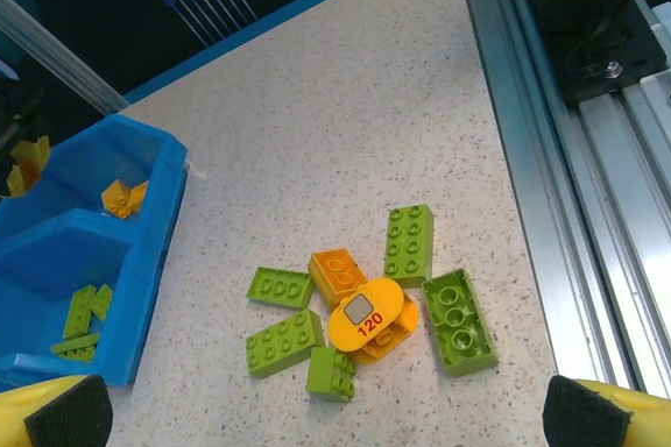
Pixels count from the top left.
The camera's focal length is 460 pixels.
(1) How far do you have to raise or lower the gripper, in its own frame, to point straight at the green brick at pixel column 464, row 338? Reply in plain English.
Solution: In the gripper's frame, the vertical correction needed to align with the green brick at pixel column 464, row 338 is 11.9cm down.
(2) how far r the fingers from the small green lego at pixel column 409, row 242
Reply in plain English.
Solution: Distance from the fingertips to the small green lego at pixel column 409, row 242: 26.1cm.
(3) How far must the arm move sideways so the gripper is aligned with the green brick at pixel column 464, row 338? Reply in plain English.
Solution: With respect to the gripper tips, the lateral displacement of the green brick at pixel column 464, row 338 is 8.9cm right.
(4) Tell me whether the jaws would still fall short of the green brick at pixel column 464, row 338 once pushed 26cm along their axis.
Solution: No
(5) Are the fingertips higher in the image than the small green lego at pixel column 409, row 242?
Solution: No.
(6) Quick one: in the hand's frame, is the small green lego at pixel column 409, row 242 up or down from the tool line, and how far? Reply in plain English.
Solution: In the tool frame, the vertical correction needed to align with the small green lego at pixel column 409, row 242 is 8.8cm down.
